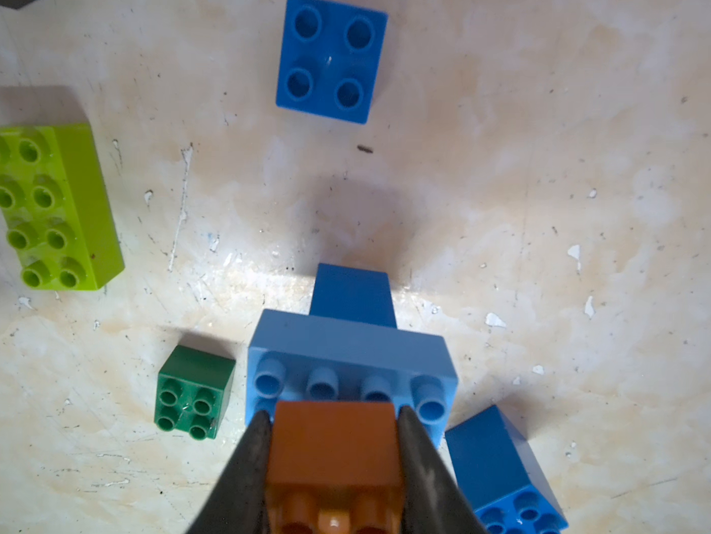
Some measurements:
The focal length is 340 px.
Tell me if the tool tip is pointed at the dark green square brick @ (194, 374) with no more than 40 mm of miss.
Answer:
nope
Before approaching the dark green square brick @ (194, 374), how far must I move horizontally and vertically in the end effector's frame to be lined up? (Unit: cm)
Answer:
left 7; down 4
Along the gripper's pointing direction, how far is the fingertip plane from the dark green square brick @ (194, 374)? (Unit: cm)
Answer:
5
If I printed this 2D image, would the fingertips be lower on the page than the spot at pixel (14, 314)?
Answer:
yep
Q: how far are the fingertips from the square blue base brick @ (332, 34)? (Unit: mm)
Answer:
110
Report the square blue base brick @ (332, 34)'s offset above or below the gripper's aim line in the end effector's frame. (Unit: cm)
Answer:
up 9
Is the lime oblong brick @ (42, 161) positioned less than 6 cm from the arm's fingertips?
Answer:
nope
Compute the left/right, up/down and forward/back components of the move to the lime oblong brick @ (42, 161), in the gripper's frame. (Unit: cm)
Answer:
left 11; up 5; forward 6
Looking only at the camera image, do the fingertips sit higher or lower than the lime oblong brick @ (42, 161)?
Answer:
lower
